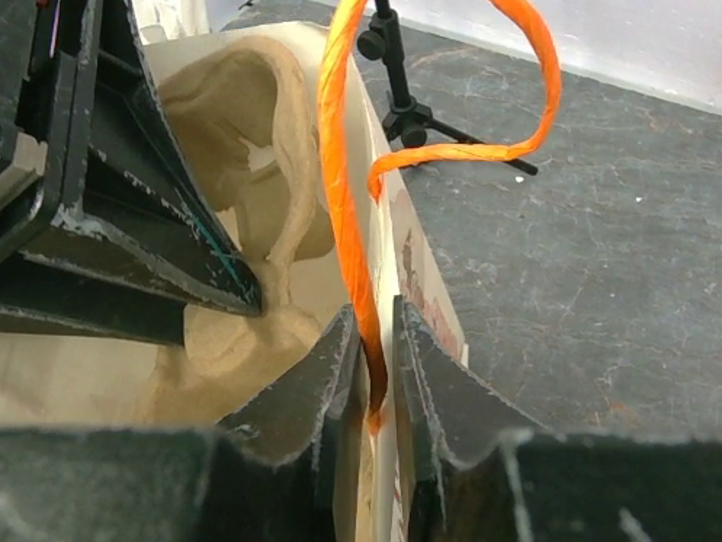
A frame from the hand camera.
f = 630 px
Q: Work out how far point (260, 441) is from the camera's viewpoint.
A: The image puts point (260, 441) at a depth of 0.074 m.
Q: Work out how far point (413, 243) is from the camera's viewpoint.
A: The image puts point (413, 243) at a depth of 0.196 m.
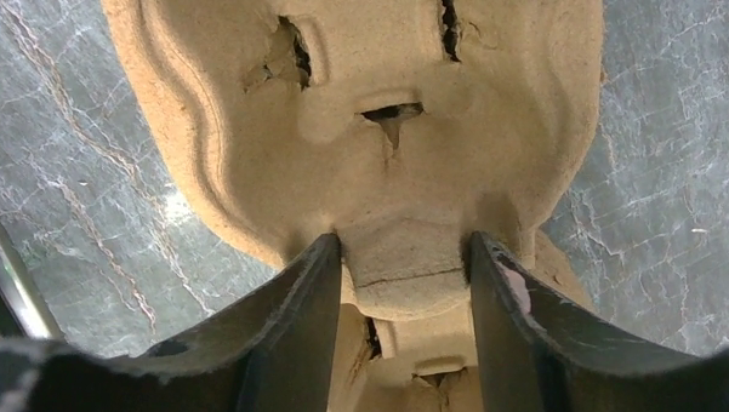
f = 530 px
Q: Work out how far point (274, 34) is from the camera's viewpoint.
A: The image puts point (274, 34) at a depth of 0.148 m.
Q: Work out how far point (557, 131) is from the camera's viewpoint.
A: The image puts point (557, 131) at a depth of 0.121 m.
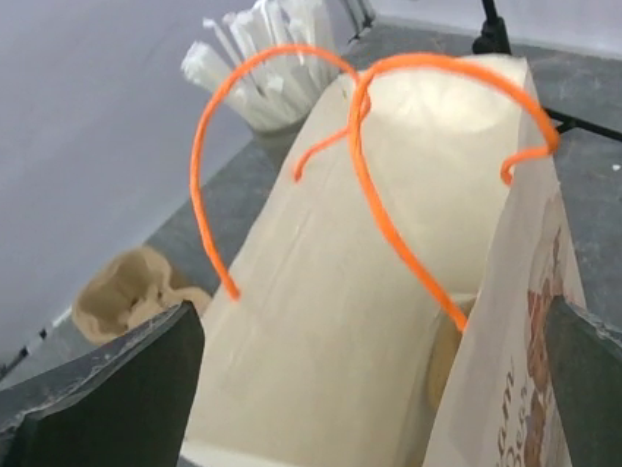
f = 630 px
Q: Work out how far point (73, 353) is from the camera's viewpoint.
A: The image puts point (73, 353) at a depth of 0.736 m.
Q: Work out how far point (439, 214) is from the camera's viewpoint.
A: The image puts point (439, 214) at a depth of 0.402 m.
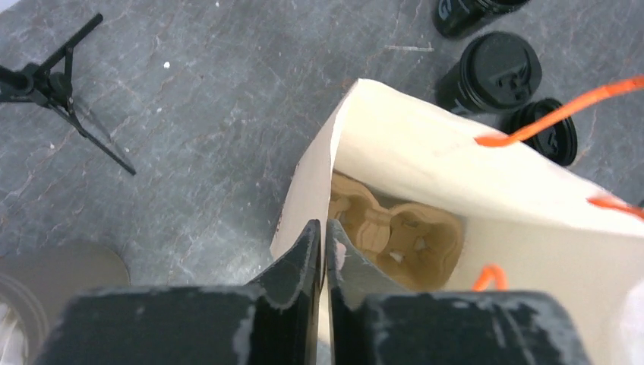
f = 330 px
Q: Work out how far point (291, 158) is from the camera's viewpoint.
A: The image puts point (291, 158) at a depth of 0.410 m.
Q: Work out how far point (281, 279) is from the camera's viewpoint.
A: The image puts point (281, 279) at a depth of 0.080 m.
